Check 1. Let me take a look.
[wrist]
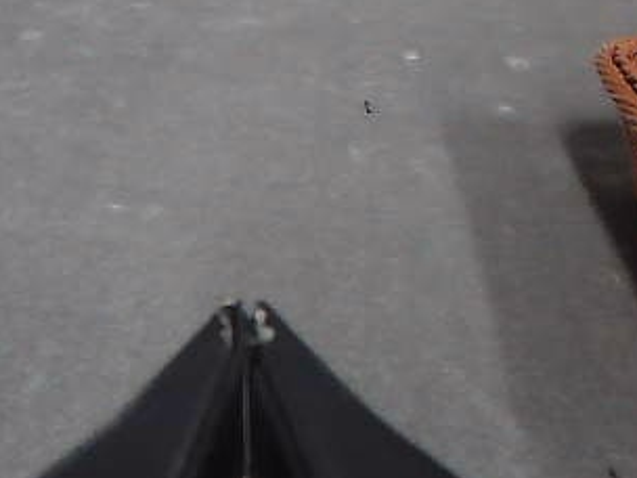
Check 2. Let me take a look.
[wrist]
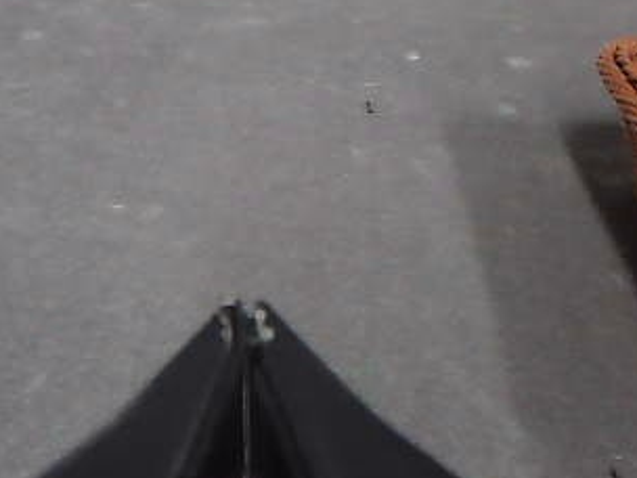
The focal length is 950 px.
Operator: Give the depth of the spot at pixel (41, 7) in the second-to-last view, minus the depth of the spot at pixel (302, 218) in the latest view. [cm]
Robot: 19.5 centimeters
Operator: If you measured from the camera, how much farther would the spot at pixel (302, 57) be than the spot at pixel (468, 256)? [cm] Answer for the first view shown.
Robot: ~16.6 centimeters
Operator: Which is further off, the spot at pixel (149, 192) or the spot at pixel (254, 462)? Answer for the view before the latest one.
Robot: the spot at pixel (149, 192)
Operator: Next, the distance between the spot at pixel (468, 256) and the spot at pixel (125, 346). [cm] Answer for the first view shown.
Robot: ~14.9 centimeters
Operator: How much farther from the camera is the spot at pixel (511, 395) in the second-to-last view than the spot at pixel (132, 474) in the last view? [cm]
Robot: 24.7 centimeters
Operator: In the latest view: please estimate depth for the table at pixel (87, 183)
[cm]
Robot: ~42.2 centimeters
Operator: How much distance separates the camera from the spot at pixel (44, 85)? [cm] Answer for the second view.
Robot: ~50.5 centimeters
